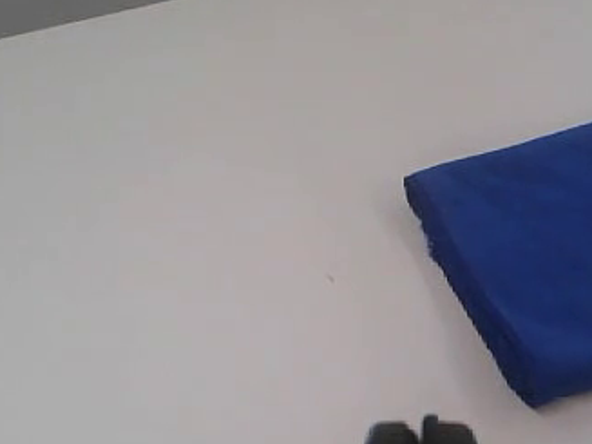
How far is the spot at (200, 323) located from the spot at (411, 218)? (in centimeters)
14.5 cm

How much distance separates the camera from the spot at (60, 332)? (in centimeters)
52.2 cm

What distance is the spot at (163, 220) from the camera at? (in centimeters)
57.8 cm

